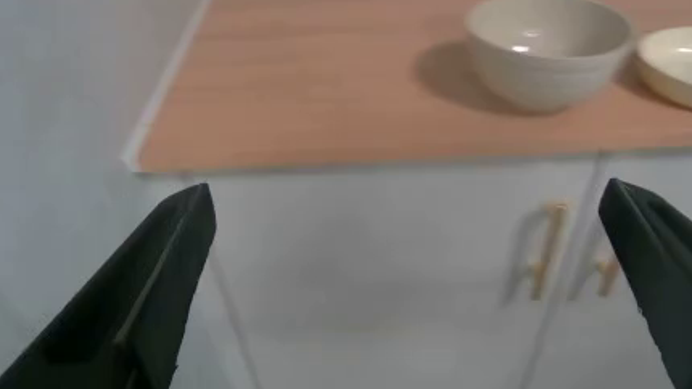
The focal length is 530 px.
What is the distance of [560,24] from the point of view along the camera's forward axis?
1.705ft

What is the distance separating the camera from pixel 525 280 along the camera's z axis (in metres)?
0.507

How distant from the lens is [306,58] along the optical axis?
517mm

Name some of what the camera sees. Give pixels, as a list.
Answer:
- bowl (547, 45)

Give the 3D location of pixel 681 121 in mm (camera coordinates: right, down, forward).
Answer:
(270, -59, 411)

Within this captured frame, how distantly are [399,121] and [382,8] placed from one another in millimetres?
251

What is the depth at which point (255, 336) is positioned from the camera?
570mm

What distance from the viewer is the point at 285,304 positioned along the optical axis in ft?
1.747

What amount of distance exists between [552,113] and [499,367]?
335mm

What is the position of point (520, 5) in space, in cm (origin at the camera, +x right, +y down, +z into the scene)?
(17.2, -18.6, 51.7)

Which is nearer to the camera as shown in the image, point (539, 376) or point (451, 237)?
point (451, 237)

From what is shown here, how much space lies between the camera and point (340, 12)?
617 mm

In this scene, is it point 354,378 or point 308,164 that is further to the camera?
point 354,378

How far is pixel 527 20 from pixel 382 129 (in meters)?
0.222

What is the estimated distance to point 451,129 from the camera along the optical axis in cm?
41.2

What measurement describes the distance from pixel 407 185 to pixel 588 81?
6.60 inches

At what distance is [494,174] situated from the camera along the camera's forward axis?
0.418 metres
